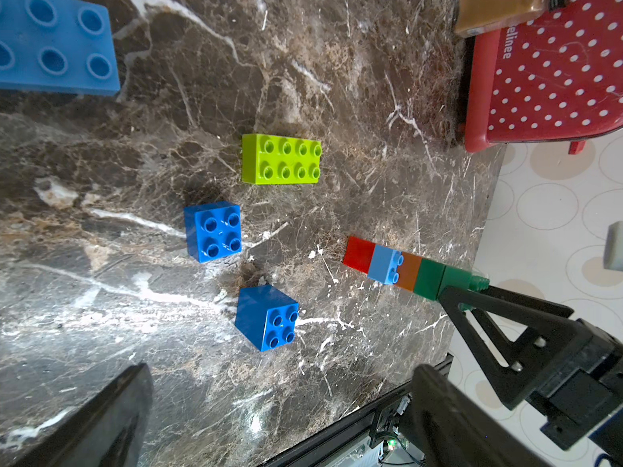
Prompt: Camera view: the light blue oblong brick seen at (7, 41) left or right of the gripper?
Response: Hmm, left.

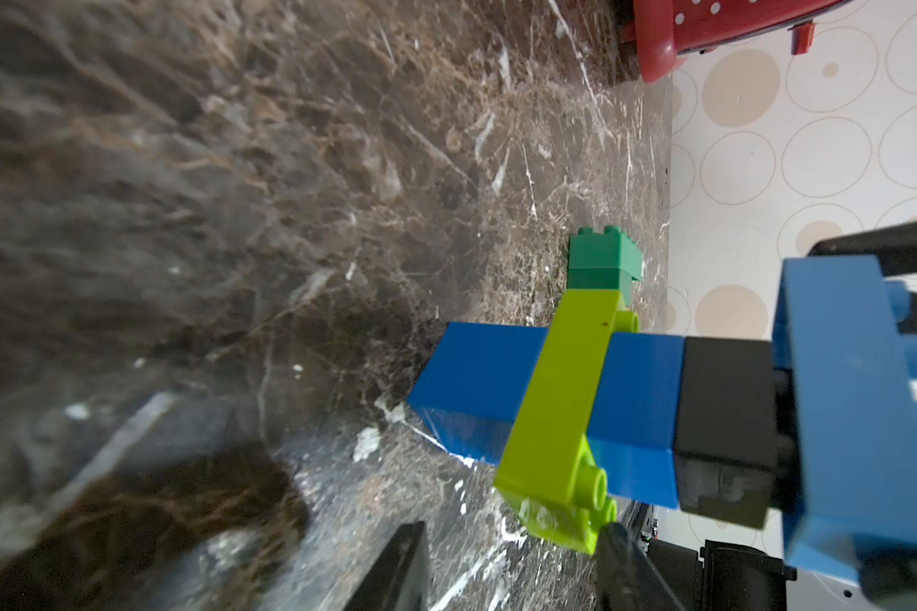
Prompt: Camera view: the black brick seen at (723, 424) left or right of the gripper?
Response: Hmm, right.

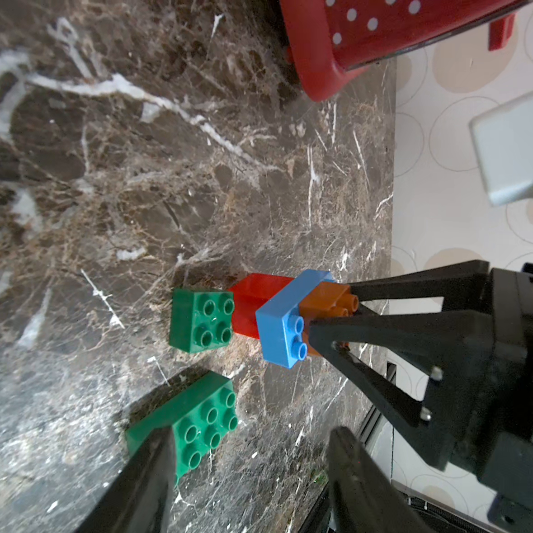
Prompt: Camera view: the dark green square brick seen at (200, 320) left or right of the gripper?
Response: Hmm, left.

